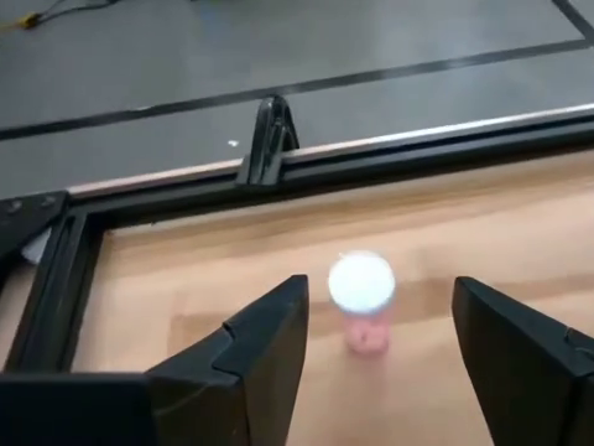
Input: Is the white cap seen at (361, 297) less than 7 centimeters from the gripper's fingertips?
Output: yes
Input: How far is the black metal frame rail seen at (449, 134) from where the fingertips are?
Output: 18.0 centimeters
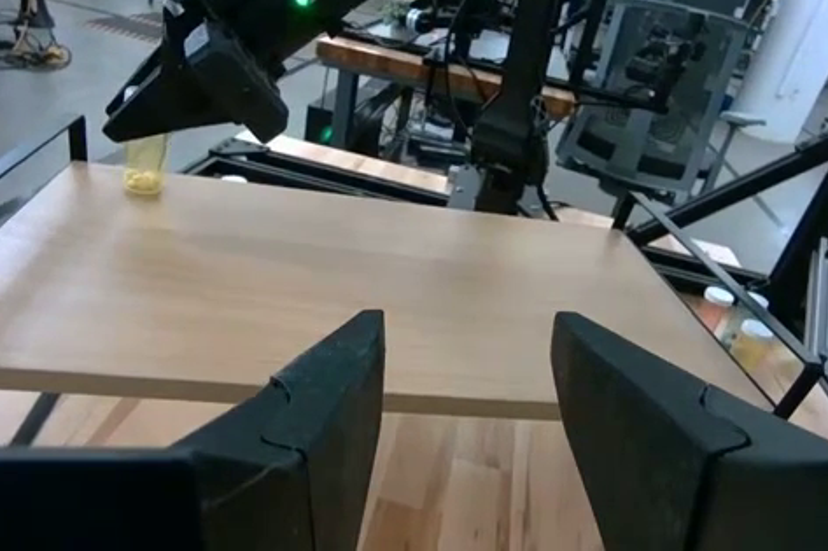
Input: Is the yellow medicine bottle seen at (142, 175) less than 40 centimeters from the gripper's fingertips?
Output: yes
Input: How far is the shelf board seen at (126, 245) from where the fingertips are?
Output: 25.7 centimeters
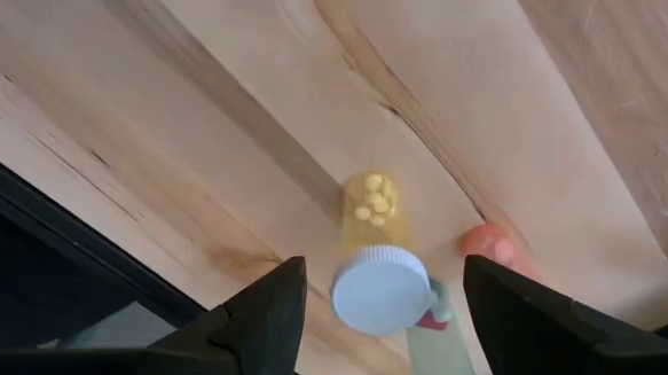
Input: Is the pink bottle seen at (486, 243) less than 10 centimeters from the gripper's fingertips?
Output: yes
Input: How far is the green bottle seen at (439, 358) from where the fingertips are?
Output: 5.2 centimeters
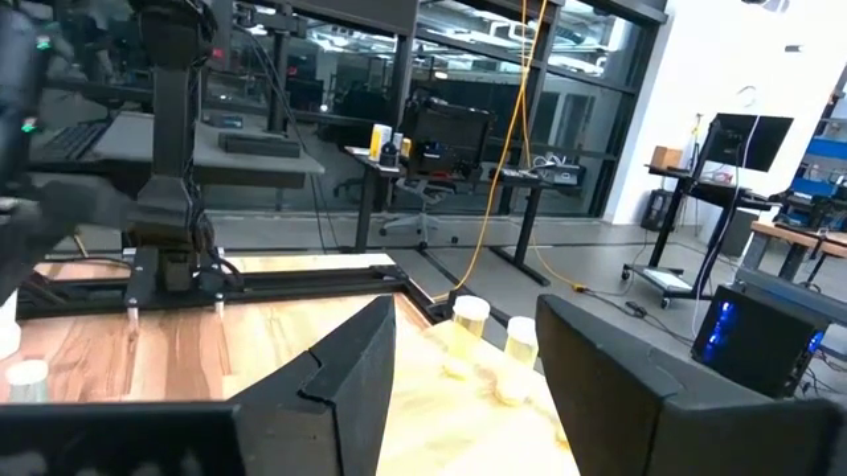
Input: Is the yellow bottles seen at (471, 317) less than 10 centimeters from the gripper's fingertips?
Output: no
